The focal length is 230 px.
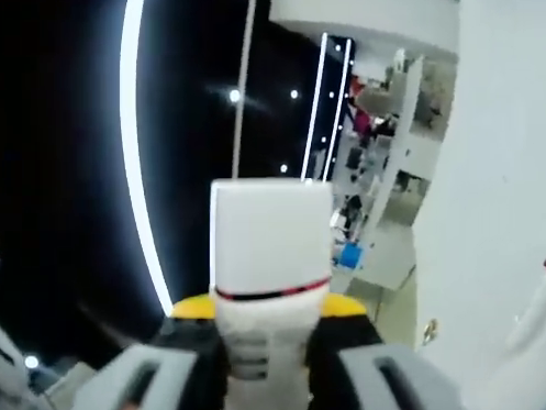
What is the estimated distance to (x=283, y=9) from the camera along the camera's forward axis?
194.8cm

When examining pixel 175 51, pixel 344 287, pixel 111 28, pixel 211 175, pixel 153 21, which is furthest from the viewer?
pixel 344 287

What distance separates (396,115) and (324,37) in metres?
2.305

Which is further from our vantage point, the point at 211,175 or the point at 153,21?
the point at 211,175

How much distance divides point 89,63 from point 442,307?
7.320 feet

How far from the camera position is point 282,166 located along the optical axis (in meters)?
4.321

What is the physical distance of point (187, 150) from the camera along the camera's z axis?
225.1 centimetres

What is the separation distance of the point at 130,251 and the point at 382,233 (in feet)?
9.148

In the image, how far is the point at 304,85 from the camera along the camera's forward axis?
385.0cm

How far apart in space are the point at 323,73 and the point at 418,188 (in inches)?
125.88

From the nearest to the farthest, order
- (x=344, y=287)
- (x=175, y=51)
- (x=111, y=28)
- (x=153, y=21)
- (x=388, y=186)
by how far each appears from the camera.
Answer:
(x=111, y=28)
(x=153, y=21)
(x=175, y=51)
(x=388, y=186)
(x=344, y=287)

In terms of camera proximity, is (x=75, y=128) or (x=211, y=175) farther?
(x=211, y=175)

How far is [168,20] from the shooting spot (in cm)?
131.6

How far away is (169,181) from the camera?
2.232 metres

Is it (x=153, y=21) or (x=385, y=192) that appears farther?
(x=385, y=192)

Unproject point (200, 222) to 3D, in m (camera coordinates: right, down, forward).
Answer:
(-0.949, 0.237, 2.907)

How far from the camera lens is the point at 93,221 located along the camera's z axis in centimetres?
158.1

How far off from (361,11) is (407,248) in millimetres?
2727

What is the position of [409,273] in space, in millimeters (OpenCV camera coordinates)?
(1729, 886, 2461)

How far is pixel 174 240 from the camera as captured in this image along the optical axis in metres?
2.581

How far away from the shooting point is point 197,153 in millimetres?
2375

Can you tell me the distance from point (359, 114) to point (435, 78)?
1.903m

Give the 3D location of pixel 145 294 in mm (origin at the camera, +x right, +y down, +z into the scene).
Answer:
(-1551, 1118, 2359)
